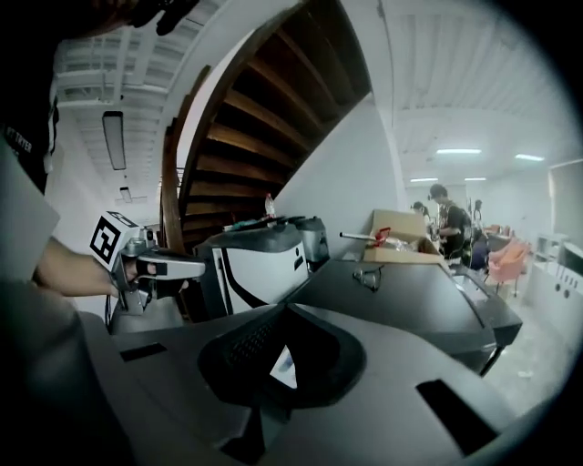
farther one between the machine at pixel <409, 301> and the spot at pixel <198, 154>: spot at pixel <198, 154>
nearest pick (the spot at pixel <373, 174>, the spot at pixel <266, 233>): spot at pixel <266, 233>
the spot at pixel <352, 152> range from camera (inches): 54.6
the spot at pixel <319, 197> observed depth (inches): 67.6
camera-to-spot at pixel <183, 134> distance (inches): 36.9
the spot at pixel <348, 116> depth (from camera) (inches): 50.3
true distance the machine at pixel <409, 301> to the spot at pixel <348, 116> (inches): 76.4
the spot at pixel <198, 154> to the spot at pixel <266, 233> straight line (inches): 32.8
